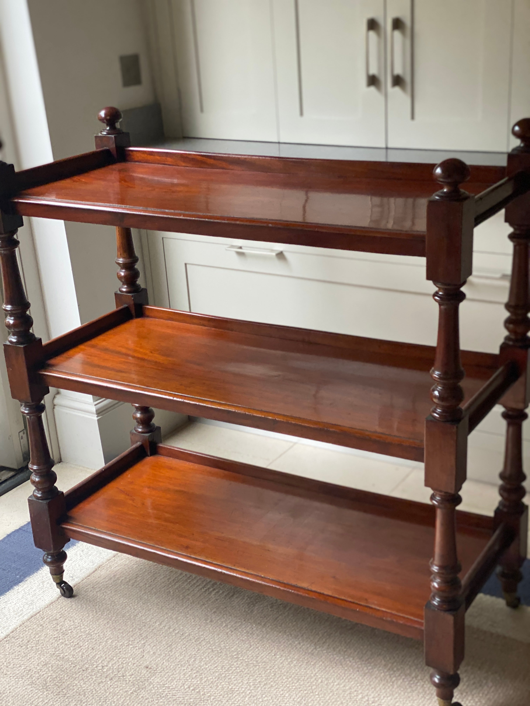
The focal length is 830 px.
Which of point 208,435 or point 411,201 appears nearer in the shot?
point 411,201

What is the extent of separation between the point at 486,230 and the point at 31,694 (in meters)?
1.71

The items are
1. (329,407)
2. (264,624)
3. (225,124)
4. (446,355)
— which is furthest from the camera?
(225,124)

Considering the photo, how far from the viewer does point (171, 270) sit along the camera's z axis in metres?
3.01

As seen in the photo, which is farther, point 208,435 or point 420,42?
point 208,435

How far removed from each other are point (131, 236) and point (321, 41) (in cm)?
86

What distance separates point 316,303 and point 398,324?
289 millimetres

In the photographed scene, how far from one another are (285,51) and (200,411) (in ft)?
4.50

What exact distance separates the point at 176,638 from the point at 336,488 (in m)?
0.56

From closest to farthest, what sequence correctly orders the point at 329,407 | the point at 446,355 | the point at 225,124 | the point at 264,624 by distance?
the point at 446,355 < the point at 329,407 < the point at 264,624 < the point at 225,124

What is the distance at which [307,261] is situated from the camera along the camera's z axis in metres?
2.71

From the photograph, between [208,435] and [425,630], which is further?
[208,435]

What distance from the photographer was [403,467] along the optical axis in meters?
2.84

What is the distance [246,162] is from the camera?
6.60 feet

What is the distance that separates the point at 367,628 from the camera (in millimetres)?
2148

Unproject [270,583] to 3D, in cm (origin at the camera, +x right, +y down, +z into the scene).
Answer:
(1, 53, 190)

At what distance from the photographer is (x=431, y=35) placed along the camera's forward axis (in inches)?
94.0

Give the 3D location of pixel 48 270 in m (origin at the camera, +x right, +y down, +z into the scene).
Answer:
(-0.72, -0.27, 2.77)

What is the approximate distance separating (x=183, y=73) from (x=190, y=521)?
1585mm

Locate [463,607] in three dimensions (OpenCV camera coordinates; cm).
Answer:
(41, 52, 171)

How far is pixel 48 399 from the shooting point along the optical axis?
2977mm

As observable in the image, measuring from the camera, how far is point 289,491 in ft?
7.34

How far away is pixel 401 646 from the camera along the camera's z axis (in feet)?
6.81
